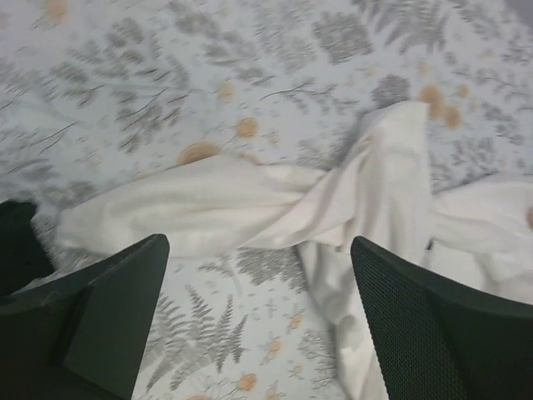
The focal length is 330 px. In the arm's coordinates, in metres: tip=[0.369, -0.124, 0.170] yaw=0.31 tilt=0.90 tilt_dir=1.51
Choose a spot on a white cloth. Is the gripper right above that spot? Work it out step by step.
White cloth: at (217, 204)
Where the gripper would land: (186, 214)
Gap right in the picture: about 0.029 m
Gap up in the picture: about 0.009 m
Picture right, in the arm's axes = (cos(yaw), sin(yaw)) = (cos(0.31), sin(0.31)) = (0.952, 0.305)
Picture up, in the arm's axes = (-sin(yaw), cos(yaw)) = (-0.305, 0.952)
Move = gap right * picture right + gap up * picture up = 0.029 * (0.952, 0.305) + 0.009 * (-0.305, 0.952) = (0.025, 0.017) m
Goal = tip + move = (0.369, -0.124) + (0.025, 0.017) = (0.394, -0.107) m
Distance to move = sqrt(0.025^2 + 0.017^2) = 0.030 m
Lined up (within 0.02 m)? 0.030 >= 0.02, so no
